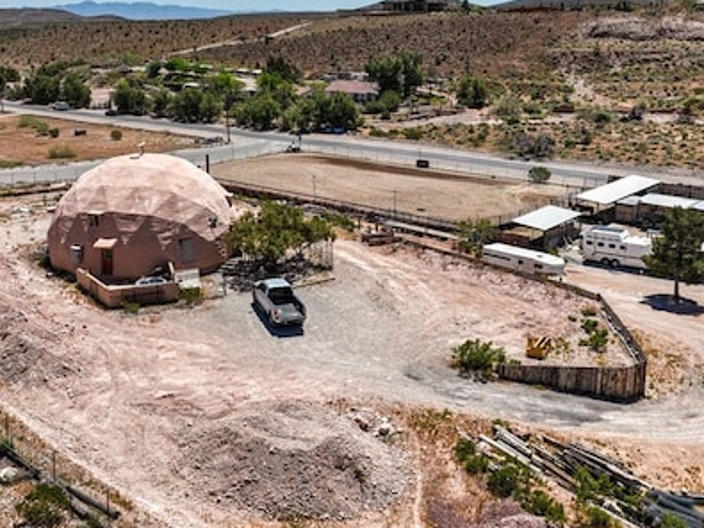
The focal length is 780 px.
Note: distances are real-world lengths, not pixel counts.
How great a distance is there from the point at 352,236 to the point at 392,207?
7.15 m

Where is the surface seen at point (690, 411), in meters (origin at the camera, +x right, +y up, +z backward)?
(11.12, -4.82, -25.69)

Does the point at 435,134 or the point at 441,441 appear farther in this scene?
the point at 435,134

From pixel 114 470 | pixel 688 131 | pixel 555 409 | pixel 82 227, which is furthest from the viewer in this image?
pixel 688 131

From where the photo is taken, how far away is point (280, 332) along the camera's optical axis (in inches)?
1205

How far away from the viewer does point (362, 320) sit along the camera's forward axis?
32.1 metres

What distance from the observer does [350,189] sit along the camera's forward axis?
55.4 metres

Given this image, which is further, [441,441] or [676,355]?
[676,355]

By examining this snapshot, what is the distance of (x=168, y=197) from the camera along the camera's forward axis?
36987 millimetres

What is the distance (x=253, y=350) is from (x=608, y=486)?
13.6 metres

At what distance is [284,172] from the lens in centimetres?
6179

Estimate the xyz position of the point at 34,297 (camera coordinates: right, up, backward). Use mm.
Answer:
(-13431, -1379, -33206)

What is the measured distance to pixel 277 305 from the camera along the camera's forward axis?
31.2m

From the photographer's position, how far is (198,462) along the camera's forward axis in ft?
69.6

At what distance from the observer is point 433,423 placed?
23574 mm

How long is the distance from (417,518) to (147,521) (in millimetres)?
6492

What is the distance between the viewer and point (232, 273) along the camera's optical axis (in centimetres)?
3702

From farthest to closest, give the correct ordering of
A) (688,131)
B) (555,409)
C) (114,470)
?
(688,131), (555,409), (114,470)

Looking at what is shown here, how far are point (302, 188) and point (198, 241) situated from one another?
64.8ft

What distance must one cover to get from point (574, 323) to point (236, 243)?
15578 millimetres

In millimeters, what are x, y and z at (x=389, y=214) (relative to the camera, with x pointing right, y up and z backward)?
(2246, 2951, -46518)

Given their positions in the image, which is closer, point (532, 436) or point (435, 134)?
point (532, 436)

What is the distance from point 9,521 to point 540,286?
23419mm
